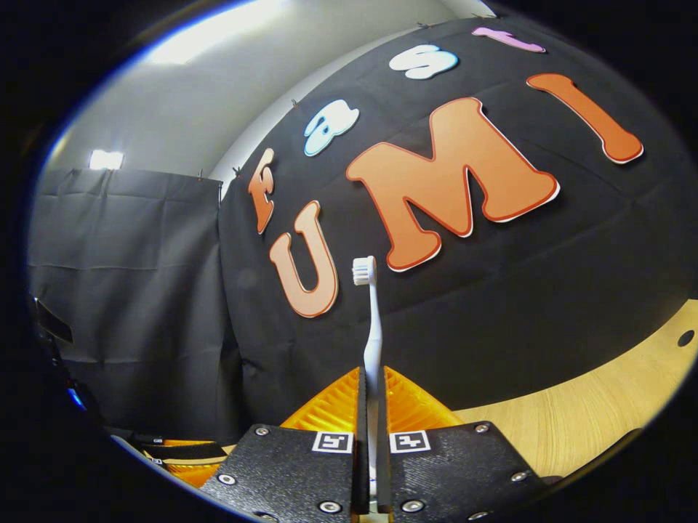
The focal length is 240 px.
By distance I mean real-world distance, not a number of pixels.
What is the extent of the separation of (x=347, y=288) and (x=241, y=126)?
1.884 meters

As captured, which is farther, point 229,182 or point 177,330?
point 229,182

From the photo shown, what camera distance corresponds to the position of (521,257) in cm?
30.1

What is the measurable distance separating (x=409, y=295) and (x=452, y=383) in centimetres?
23.3

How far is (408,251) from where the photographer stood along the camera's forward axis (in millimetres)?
436

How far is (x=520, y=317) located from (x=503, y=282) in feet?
0.246

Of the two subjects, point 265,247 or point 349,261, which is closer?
point 349,261

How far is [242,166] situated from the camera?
1.061 metres

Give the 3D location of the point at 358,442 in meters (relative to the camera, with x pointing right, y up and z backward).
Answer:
(0.001, -0.076, -0.061)

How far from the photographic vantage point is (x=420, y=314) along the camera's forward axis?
0.425 meters

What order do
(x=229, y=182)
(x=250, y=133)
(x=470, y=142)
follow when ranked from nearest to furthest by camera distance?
(x=470, y=142), (x=229, y=182), (x=250, y=133)

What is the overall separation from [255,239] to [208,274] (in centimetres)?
31.1

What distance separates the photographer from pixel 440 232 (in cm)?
39.5

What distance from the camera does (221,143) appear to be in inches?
61.61

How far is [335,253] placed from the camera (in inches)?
22.38

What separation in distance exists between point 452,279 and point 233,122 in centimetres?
203.2

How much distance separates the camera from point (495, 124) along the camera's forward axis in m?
0.298

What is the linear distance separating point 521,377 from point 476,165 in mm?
450

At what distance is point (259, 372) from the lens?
691 mm

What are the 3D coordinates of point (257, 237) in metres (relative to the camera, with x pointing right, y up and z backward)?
(-0.353, 0.107, -0.846)

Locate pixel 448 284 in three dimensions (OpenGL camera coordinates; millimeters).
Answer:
(179, -46, -388)

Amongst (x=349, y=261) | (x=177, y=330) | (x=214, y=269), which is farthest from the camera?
(x=214, y=269)

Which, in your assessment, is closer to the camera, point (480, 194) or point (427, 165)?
point (480, 194)
